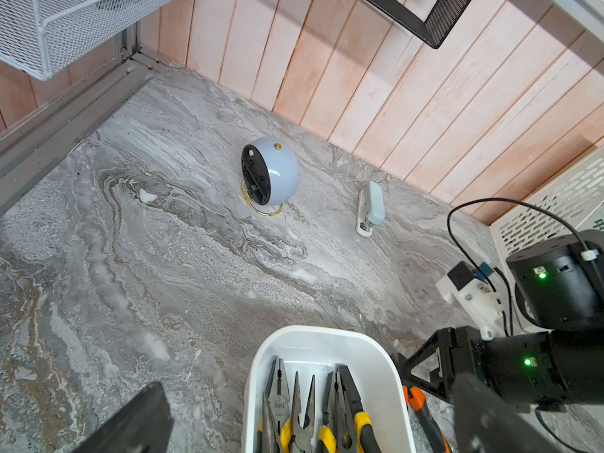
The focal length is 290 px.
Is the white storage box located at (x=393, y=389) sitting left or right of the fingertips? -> Measured against the claw, the white storage box located at (x=393, y=389) lies right.
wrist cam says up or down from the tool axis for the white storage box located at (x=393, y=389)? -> Pointing the TCP at the white storage box located at (x=393, y=389) means moving it in the image down.
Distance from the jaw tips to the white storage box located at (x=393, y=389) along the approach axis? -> The approach depth from the fingertips to the white storage box located at (x=393, y=389) is about 138 millimeters.
